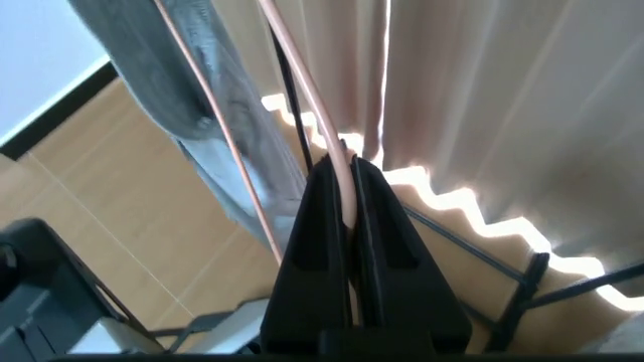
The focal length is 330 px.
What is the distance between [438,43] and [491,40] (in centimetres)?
10.2

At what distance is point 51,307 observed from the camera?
39.9 cm

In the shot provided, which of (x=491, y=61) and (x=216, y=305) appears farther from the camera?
(x=216, y=305)

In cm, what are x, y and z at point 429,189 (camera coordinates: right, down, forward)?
(37.9, 2.8, 113.4)

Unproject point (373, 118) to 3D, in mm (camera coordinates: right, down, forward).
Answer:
(162, -191, 986)

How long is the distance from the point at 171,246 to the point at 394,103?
3.408 ft

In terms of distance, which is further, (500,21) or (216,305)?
(216,305)

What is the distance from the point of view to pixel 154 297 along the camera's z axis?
1.243m

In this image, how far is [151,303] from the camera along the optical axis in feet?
4.054

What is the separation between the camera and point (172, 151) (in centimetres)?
151.0

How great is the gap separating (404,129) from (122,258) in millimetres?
1223

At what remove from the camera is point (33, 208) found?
1522 millimetres

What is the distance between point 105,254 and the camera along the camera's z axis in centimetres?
136.0

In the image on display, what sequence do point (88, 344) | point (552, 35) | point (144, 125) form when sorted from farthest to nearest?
point (144, 125)
point (552, 35)
point (88, 344)

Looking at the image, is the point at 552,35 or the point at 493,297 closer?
the point at 552,35

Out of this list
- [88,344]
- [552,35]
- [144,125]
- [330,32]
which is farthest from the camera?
[144,125]

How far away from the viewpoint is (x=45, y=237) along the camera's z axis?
45.0cm

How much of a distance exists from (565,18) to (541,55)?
0.230ft

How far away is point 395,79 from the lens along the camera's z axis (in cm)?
80.4

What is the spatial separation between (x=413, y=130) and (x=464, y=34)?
34.2cm

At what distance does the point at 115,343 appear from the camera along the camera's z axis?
1.207 ft

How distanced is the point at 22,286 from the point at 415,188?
103.8 centimetres

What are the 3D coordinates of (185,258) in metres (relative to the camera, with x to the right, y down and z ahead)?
(-0.533, 0.307, 1.292)
